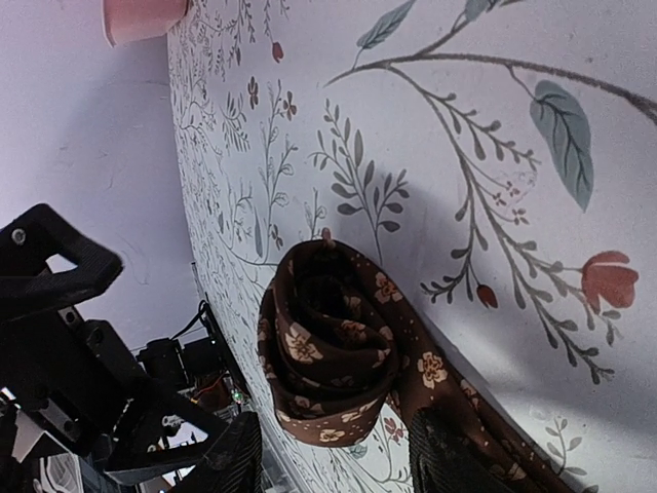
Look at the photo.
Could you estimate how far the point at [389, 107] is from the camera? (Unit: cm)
Depth: 9 centimeters.
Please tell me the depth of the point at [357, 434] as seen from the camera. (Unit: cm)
10 centimeters.
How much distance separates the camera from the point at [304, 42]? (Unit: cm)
Around 12 centimeters.
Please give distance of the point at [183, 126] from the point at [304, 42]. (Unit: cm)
Approximately 35 centimeters.
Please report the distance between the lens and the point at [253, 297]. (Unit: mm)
Depth: 277 millimeters.
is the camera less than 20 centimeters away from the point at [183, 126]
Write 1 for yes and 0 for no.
0
